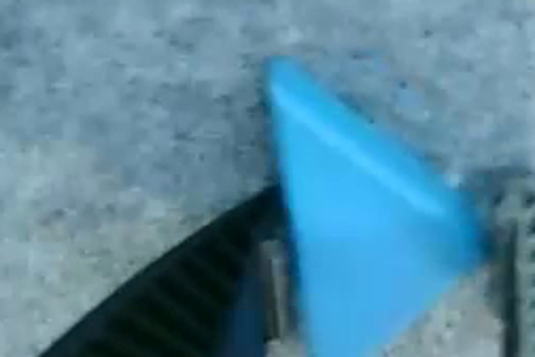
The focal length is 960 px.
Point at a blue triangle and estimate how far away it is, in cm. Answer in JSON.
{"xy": [353, 217], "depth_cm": 12.0}
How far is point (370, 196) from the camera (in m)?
0.118
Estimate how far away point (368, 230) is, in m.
0.120
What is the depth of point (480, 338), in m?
0.133
